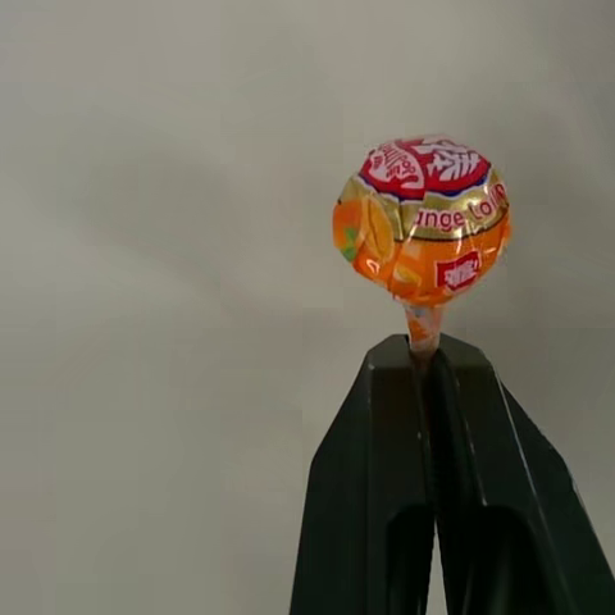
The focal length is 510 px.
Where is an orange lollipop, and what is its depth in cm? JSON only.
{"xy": [420, 221], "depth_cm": 7.6}
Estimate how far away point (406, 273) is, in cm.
7.7
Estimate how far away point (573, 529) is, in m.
0.058
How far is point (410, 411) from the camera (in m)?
0.070
